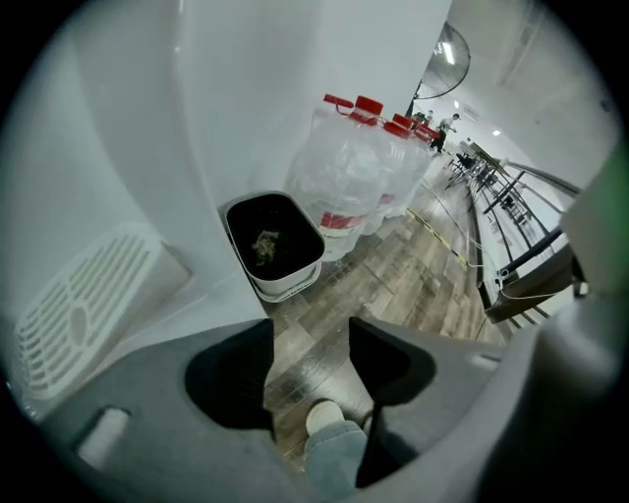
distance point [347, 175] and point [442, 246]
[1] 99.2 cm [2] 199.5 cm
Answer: 1
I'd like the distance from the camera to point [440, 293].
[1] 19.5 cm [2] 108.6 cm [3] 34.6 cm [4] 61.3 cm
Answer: 4
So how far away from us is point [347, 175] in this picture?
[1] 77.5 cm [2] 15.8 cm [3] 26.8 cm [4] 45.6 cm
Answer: 3
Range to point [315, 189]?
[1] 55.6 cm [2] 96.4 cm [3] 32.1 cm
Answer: 3
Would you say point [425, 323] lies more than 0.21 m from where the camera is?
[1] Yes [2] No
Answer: 1
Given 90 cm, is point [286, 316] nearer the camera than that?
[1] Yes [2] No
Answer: 1
